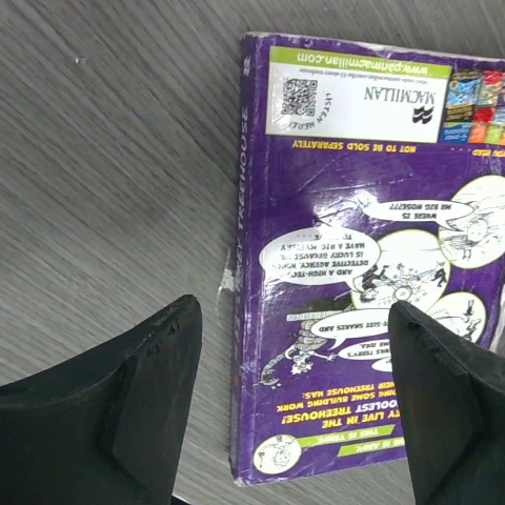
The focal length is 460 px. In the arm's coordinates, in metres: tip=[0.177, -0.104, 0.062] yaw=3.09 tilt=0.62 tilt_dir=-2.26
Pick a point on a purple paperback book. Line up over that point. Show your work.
Purple paperback book: at (403, 141)
Going straight down, the gripper lands at: (261, 273)
Gap right in the image ~ 0.056 m
Gap up in the image ~ 0.048 m
Image right, in the arm's axes = (cos(yaw), sin(yaw)) = (cos(3.09), sin(3.09)) = (-0.999, 0.052)
Image up, in the arm's axes = (-sin(yaw), cos(yaw)) = (-0.052, -0.999)
Move = gap right * image right + gap up * image up = 0.056 * (-0.999, 0.052) + 0.048 * (-0.052, -0.999) = (-0.058, -0.045) m
Goal = tip + move = (0.177, -0.104) + (-0.058, -0.045) = (0.119, -0.149) m
Length of the move = sqrt((-0.058)**2 + (-0.045)**2) = 0.073 m
Already lined up (within 0.02 m)? 0.073 >= 0.02, so no
